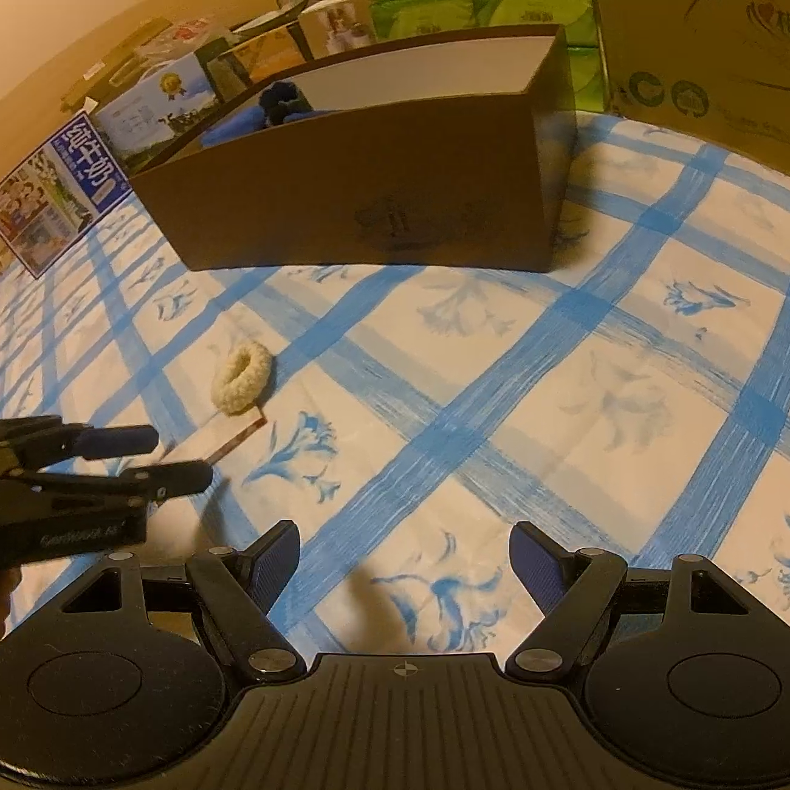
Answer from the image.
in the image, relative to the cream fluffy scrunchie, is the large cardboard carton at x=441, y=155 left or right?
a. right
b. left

a. right

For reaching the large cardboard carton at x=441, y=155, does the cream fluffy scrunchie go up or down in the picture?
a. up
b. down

a. up

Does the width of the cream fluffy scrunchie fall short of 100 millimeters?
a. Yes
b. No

a. Yes

